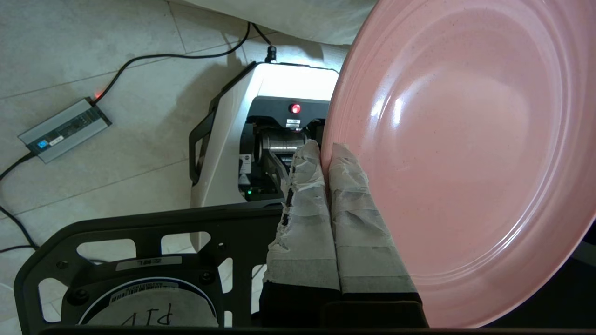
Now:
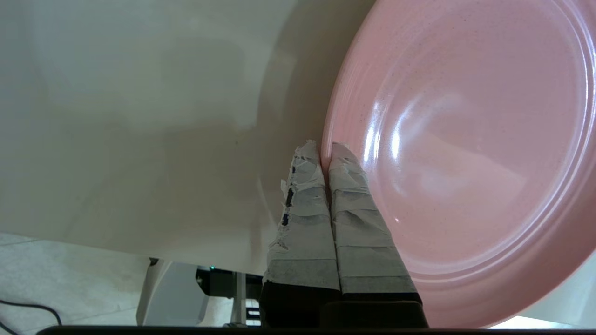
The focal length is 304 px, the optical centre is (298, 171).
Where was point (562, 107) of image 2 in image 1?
out of view
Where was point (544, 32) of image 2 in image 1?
out of view
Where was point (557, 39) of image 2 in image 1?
out of view
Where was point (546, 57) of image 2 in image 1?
out of view
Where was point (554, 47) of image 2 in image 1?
out of view
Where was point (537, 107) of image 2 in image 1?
out of view
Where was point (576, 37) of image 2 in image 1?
out of view
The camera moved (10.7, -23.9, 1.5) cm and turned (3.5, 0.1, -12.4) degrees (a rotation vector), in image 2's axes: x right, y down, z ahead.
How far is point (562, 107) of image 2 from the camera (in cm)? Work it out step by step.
Same point in image 1: out of view, so can't triangulate
Depth: about 19.1 cm
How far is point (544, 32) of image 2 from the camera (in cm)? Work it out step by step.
Same point in image 1: out of view, so can't triangulate
Depth: about 16.9 cm
